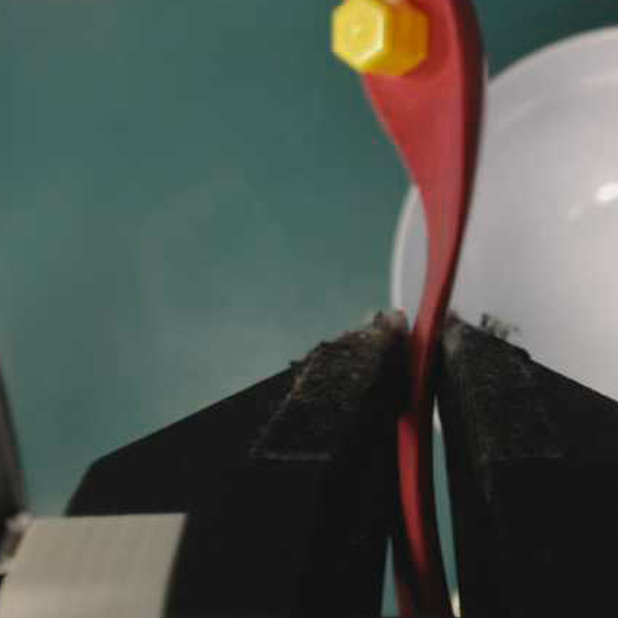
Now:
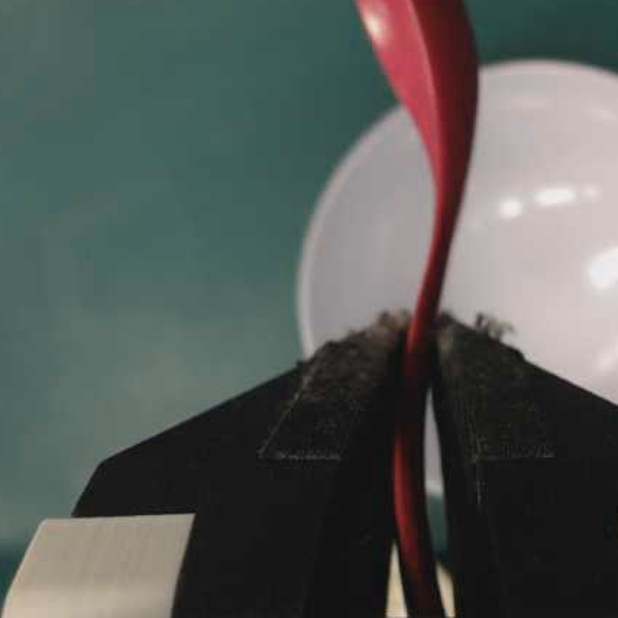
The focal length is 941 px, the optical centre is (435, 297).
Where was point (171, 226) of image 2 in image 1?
[256, 233]
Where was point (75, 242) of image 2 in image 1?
[164, 256]
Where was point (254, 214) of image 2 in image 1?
[338, 215]
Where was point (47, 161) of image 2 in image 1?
[127, 174]
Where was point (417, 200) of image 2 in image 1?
[507, 193]
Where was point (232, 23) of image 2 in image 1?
[296, 11]
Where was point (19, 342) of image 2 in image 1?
[121, 362]
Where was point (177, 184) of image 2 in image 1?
[257, 188]
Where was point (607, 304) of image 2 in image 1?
out of view
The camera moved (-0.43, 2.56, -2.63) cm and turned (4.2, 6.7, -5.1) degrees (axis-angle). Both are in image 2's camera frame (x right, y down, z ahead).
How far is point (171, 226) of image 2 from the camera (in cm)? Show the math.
In image 1: (256, 233)
Lens distortion: small
With the camera's turn undone = (256, 233) rotated by (-4.2, -6.7, 5.1) degrees = (143, 280)
Parallax in y = 280 − 226 = 54 px
Pixels from centre = 280 − 297 = -17 px
Depth = (focal length × move down − pixels from centre × move ahead) ÷ parallax = (941 × 2.56 − (-17) × (-2.63)) ÷ 54 = (2408.96 − 44.71) ÷ 54 = 2364.25 ÷ 54 = 43.8 cm
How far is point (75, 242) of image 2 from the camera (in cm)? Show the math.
In image 1: (164, 256)
Lens distortion: small
With the camera's turn undone = (164, 256) rotated by (-4.2, -6.7, 5.1) degrees = (43, 295)
Parallax in y = 295 − 242 = 53 px
Pixels from centre = 295 − 297 = -2 px
Depth = (focal length × move down − pixels from centre × move ahead) ÷ parallax = (941 × 2.56 − (-2) × (-2.63)) ÷ 53 = (2408.96 − 5.26) ÷ 53 = 2403.7 ÷ 53 = 45.4 cm
